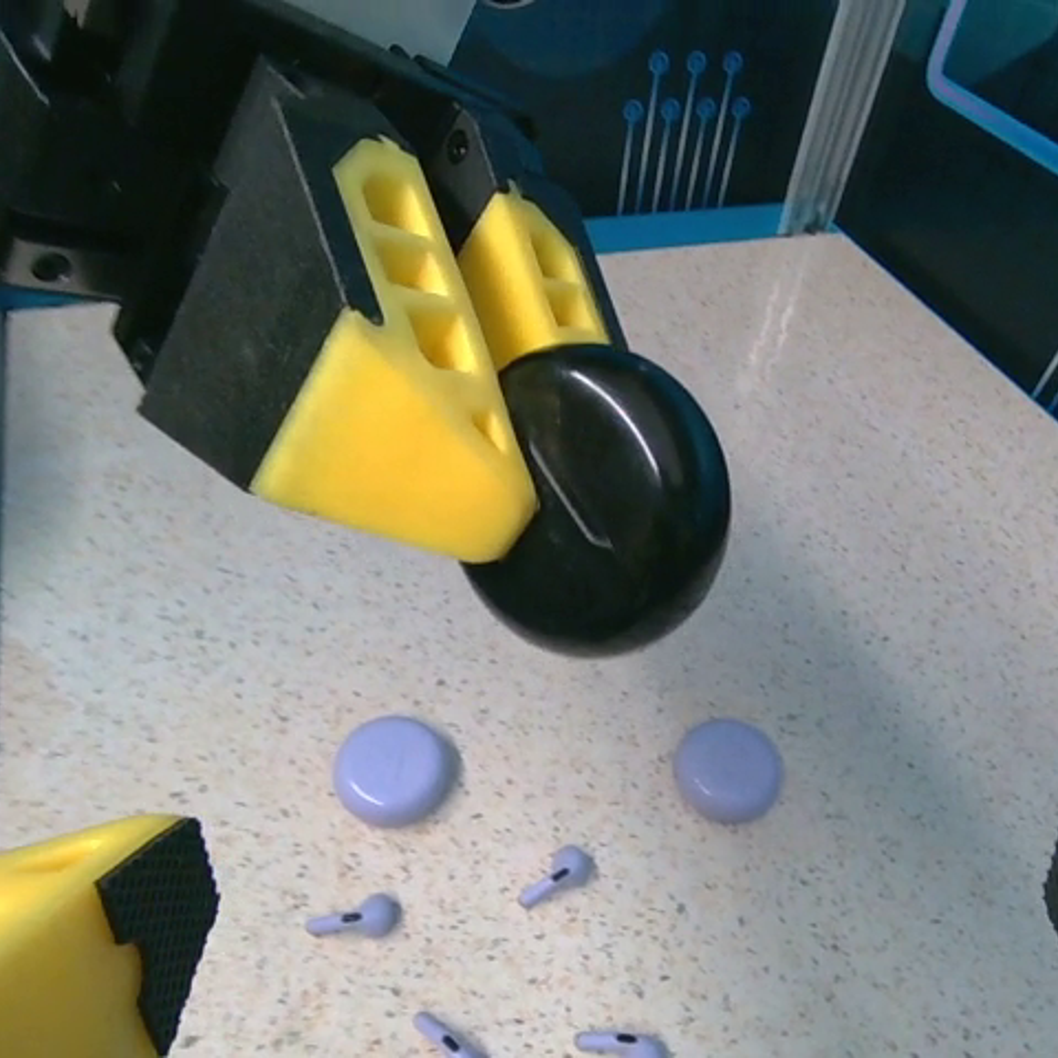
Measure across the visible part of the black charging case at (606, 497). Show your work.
Physical span ≈ 4.6 cm
Edge pixels: (577, 652), (634, 356)
Span in pixels = √((634 − 577)² + (652 − 356)²) = 301 px
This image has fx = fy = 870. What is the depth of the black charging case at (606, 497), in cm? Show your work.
Depth = focal length × physical span / span in pixels = 870 × 4.6 / 301 = 13.3 cm
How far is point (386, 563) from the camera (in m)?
0.477
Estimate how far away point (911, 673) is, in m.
0.473
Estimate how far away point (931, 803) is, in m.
0.418
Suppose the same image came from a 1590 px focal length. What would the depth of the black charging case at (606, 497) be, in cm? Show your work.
Depth = focal length × physical span / span in pixels = 1590 × 4.6 / 301 = 24.3 cm
